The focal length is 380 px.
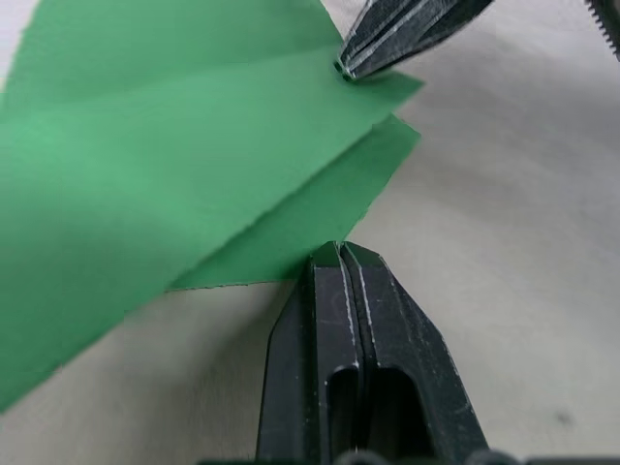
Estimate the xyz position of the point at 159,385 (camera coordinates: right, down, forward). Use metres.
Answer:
(-0.031, 0.032, 0.079)

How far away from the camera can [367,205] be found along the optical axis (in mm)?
112

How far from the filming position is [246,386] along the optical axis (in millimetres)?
82

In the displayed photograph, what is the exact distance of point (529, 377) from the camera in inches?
3.71

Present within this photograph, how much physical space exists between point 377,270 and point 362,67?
67mm

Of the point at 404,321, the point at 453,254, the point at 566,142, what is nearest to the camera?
the point at 404,321

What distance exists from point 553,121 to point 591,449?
12.6cm

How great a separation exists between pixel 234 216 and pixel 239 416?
1.68 inches

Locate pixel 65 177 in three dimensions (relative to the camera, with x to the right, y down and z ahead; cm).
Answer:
(-4.9, -1.1, 7.6)

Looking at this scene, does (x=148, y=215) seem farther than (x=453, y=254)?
No

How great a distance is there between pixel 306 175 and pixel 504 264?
64 mm

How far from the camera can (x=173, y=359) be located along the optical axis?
0.081m

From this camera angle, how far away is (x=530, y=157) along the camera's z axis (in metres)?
0.142

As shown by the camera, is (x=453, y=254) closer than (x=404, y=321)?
No

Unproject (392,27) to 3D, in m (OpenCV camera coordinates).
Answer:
(0.024, -0.058, 0.109)

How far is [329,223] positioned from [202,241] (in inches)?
1.34

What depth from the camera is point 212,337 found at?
8.4cm

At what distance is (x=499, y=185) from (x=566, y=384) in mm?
65

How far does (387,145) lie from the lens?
0.418ft

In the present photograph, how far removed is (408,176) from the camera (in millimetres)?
123

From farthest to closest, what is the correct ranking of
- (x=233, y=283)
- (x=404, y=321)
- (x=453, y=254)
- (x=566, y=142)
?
1. (x=566, y=142)
2. (x=453, y=254)
3. (x=233, y=283)
4. (x=404, y=321)

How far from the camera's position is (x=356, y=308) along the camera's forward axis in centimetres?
6.8

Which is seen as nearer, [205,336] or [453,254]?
[205,336]
